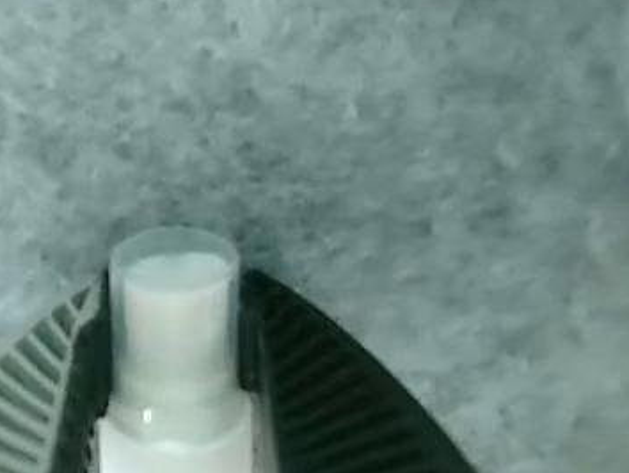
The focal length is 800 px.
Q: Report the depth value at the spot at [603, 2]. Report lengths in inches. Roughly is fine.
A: 4
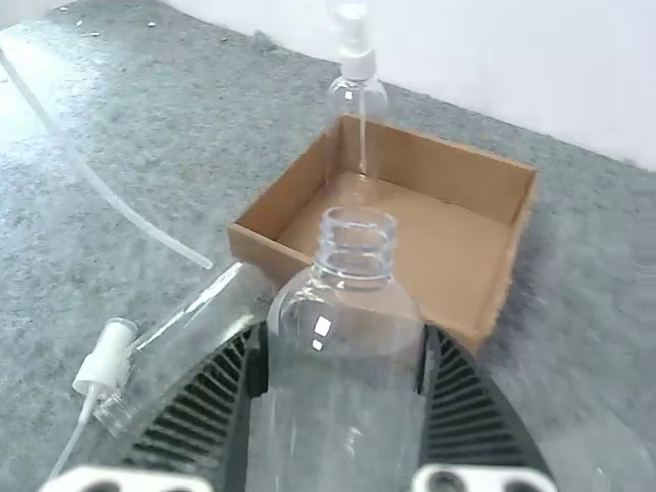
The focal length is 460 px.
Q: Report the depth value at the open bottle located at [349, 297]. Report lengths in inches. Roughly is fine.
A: 5
